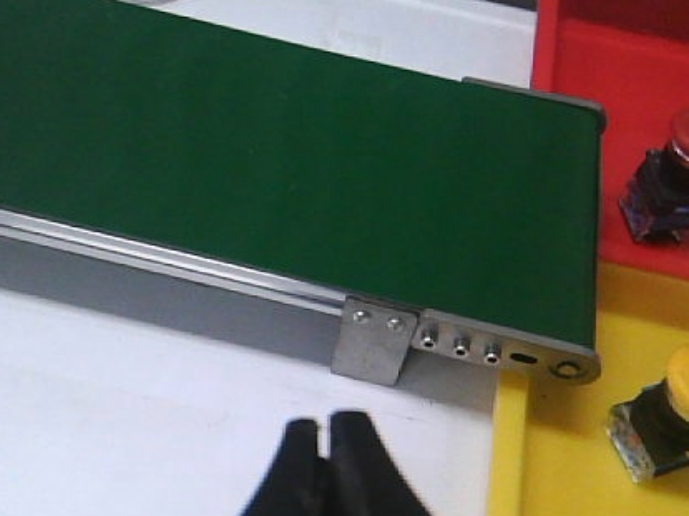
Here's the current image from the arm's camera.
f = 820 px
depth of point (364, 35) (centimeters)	56.0
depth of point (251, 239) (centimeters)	36.4
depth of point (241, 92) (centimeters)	41.6
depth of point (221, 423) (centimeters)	38.7
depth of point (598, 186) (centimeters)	41.0
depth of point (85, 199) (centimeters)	36.5
